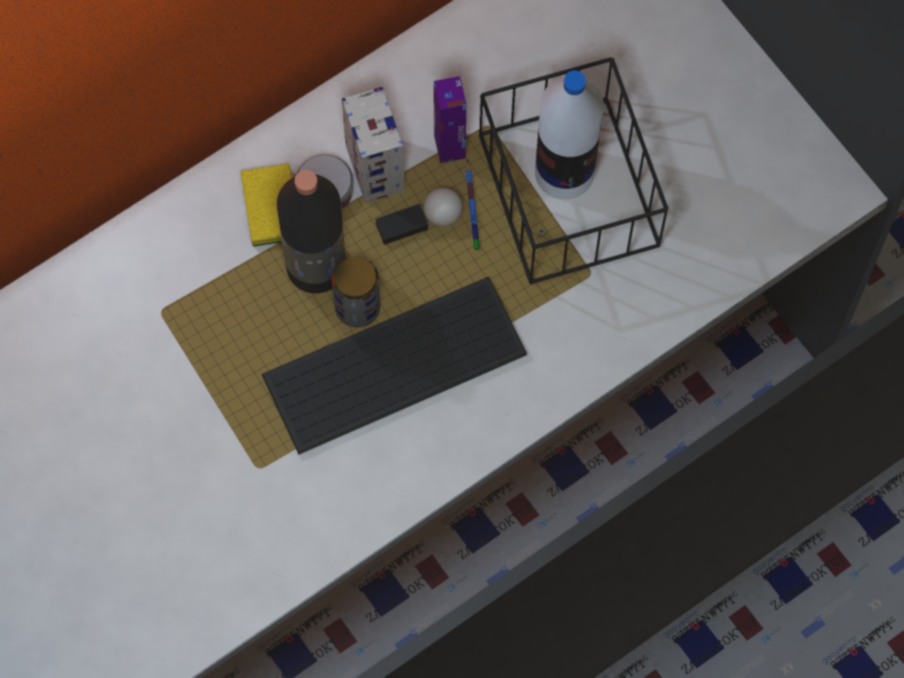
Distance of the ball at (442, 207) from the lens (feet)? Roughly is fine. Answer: 12 ft
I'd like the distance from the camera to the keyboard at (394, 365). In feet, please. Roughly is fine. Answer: 12 ft
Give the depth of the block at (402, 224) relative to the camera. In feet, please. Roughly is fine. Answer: 12 ft
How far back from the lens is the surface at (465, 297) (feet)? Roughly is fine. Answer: 12 ft
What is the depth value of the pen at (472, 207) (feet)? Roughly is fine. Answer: 12 ft
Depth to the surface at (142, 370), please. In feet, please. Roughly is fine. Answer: 12 ft
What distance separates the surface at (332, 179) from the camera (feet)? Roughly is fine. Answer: 12 ft
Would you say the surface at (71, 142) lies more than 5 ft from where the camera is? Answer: Yes
